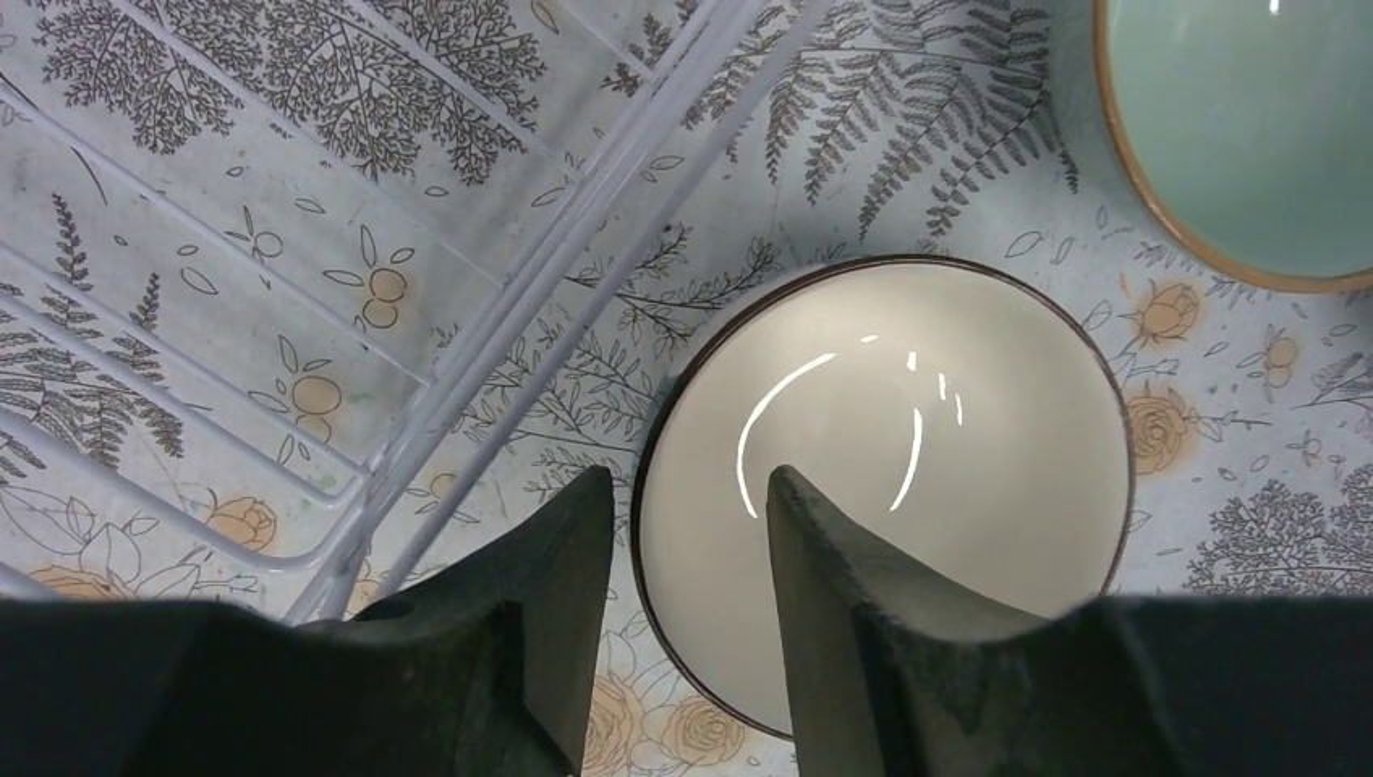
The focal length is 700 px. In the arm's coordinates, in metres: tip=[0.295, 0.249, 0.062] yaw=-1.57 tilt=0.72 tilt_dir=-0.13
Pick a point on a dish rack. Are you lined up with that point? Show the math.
Dish rack: at (522, 267)
Going straight down, the gripper lands at: (682, 463)
Offset right in the picture: about -0.040 m
Offset up in the picture: about 0.046 m
Picture right, in the arm's axes = (cos(yaw), sin(yaw)) = (cos(-1.57), sin(-1.57)) = (0.001, -1.000)
Picture up, in the arm's axes = (-sin(yaw), cos(yaw)) = (1.000, 0.001)
Move = offset right * picture right + offset up * picture up = -0.040 * (0.001, -1.000) + 0.046 * (1.000, 0.001) = (0.046, 0.040) m
Target = tip + move = (0.295, 0.249) + (0.046, 0.040) = (0.341, 0.289) m
Distance to move = sqrt(0.046^2 + 0.040^2) = 0.061 m
Lined up (within 0.02 m)? 0.061 >= 0.02, so no
